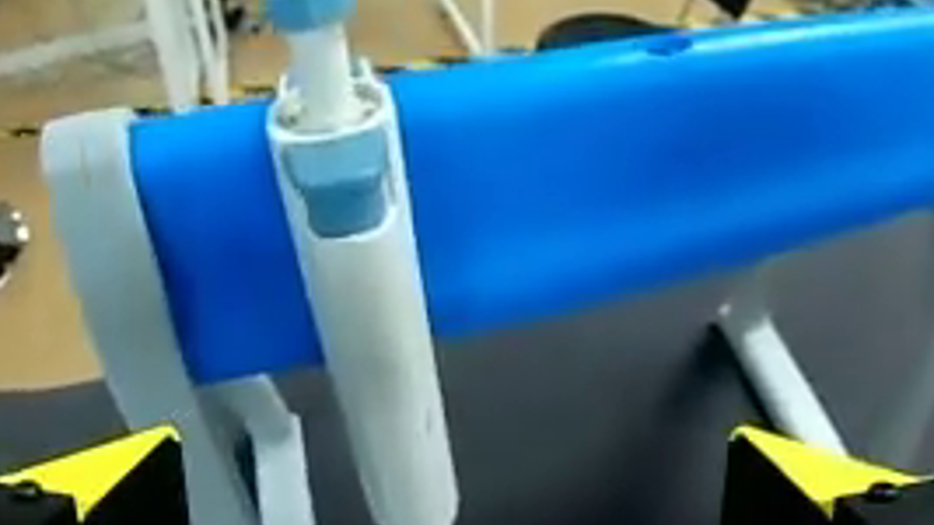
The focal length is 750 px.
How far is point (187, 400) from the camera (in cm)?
17.5
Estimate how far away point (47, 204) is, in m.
1.697
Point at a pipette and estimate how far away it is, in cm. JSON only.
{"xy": [351, 309], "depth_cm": 14.6}
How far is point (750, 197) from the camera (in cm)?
19.8
